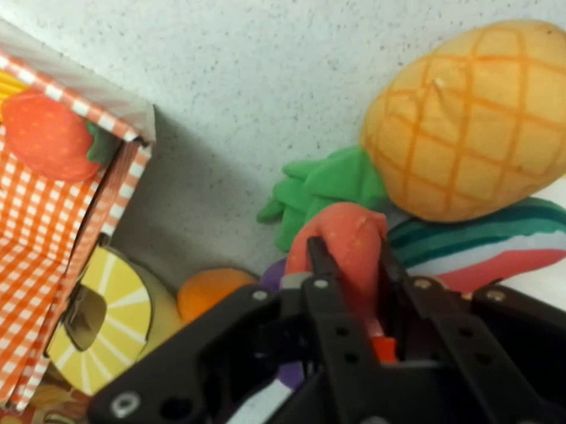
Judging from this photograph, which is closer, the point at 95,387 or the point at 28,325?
the point at 95,387

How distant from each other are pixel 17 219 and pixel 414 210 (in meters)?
0.25

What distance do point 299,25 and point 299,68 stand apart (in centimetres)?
2.2

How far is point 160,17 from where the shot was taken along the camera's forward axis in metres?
0.23

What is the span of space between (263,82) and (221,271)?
12.6 centimetres

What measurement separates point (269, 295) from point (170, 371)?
38 mm

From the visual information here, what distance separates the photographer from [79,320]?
7.97 inches

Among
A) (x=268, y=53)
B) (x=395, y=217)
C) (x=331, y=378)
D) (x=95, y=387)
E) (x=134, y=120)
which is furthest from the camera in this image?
(x=395, y=217)

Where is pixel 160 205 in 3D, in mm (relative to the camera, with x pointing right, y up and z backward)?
(-83, 4, -286)

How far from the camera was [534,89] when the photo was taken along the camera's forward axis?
16.9 centimetres

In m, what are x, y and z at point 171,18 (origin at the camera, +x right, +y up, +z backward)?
(-0.061, 0.107, -0.235)

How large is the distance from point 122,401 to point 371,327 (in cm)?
8.8

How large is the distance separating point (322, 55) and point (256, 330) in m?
0.18

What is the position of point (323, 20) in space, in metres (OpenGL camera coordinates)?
(0.022, 0.103, -0.234)

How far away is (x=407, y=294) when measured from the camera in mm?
126

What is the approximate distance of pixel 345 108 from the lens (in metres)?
0.26

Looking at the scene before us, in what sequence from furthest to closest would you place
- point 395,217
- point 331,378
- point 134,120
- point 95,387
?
point 395,217 > point 95,387 > point 134,120 > point 331,378

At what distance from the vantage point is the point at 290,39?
0.24 meters

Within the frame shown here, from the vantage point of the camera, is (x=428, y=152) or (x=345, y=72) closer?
(x=428, y=152)

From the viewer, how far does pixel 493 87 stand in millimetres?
173

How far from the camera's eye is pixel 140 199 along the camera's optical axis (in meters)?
0.28

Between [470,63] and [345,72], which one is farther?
[345,72]

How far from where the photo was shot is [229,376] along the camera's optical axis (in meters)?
0.11
